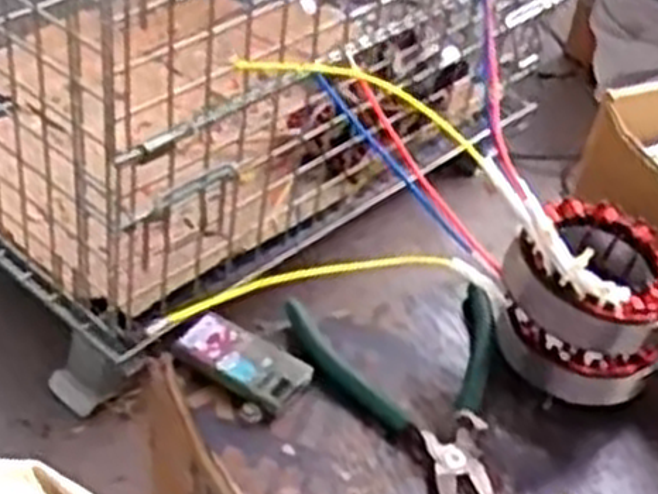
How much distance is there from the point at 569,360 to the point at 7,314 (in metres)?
0.969

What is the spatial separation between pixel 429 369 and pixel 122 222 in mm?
556

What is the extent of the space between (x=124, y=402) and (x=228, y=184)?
280mm

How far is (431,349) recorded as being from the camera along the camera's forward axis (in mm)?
610

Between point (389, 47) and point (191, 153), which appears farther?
point (389, 47)

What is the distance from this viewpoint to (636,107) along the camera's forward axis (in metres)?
0.660

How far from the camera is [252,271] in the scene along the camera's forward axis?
1.281m

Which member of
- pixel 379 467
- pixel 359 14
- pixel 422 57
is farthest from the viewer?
pixel 422 57

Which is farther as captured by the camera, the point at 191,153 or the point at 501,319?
the point at 191,153

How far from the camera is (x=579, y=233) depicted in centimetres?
58.1

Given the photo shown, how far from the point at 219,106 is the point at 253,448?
23.06 inches

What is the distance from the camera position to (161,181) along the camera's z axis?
1.076m

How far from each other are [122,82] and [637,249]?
55.2 centimetres

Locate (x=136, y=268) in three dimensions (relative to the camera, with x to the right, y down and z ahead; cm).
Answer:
(-20.2, 2.3, 115.1)

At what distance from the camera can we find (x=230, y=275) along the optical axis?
126.6cm

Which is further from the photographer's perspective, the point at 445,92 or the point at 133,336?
the point at 445,92

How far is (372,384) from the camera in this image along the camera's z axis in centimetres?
59.0

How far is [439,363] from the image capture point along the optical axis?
0.602 metres

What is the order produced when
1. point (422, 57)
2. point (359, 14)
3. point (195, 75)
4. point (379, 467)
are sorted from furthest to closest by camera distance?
point (422, 57) → point (359, 14) → point (195, 75) → point (379, 467)

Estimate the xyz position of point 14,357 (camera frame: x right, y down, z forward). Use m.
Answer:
(-0.371, 0.131, 1.293)

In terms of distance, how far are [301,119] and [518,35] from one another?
1.160ft

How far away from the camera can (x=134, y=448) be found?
1251 mm

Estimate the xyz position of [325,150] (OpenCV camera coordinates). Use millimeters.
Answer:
(-4, -116, 1335)
